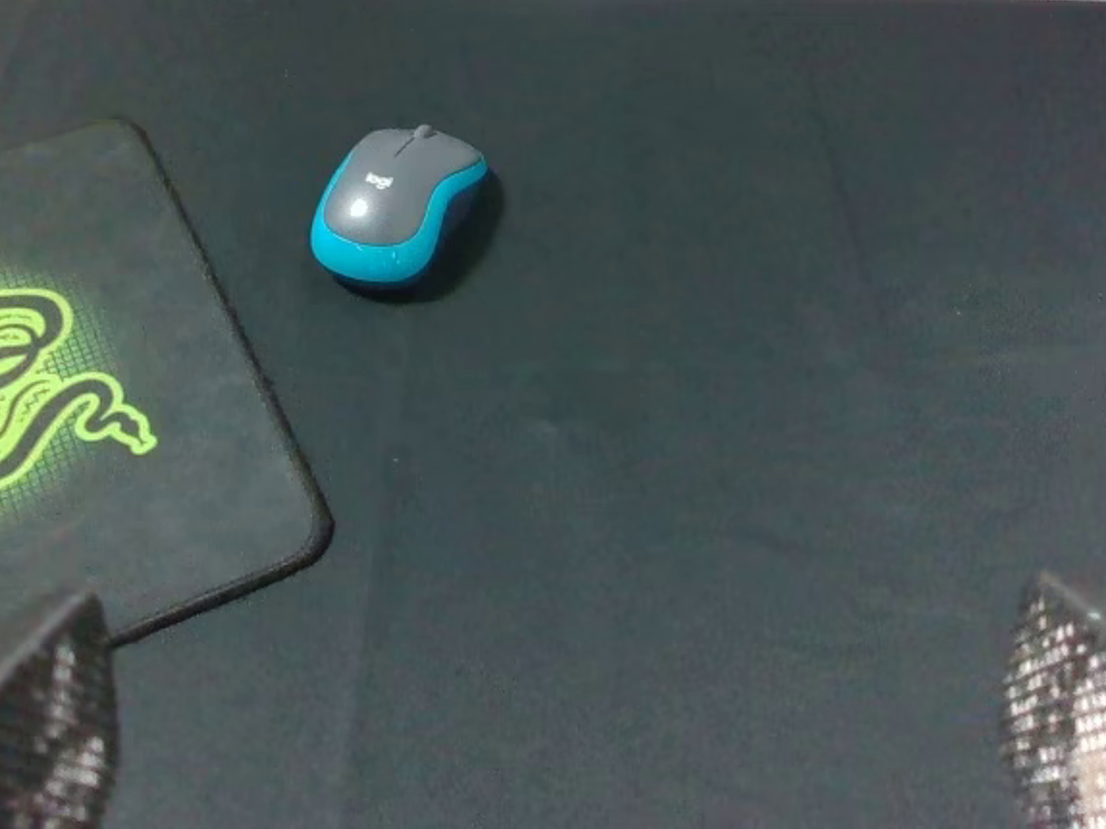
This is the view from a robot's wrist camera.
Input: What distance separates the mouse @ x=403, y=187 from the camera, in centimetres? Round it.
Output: 49 centimetres
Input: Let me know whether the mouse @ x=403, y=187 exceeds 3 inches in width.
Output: No
